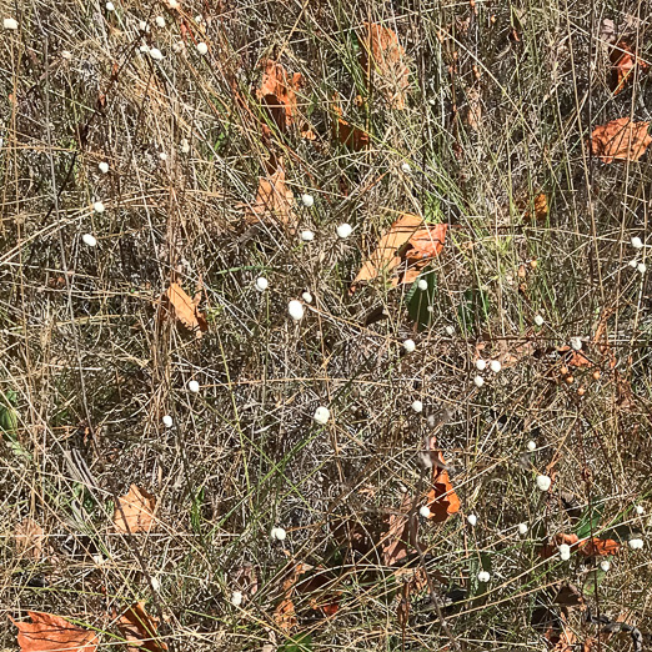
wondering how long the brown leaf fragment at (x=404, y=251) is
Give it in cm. 10.0
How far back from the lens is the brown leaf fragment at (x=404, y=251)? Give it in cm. 113.4
